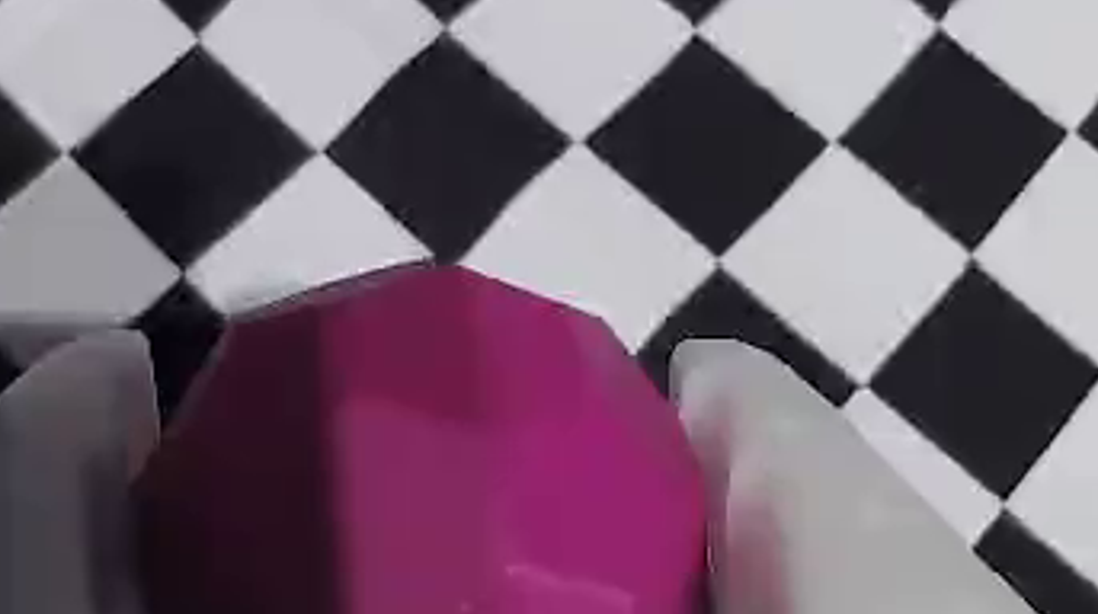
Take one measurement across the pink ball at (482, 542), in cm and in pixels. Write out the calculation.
Actual size ≈ 3.5 cm
Edge pixels: (139, 542), (702, 542)
Size in the image = 702 - 139 = 563 px
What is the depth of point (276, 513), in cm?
9.9
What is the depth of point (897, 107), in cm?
19.5
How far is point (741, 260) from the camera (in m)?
0.187
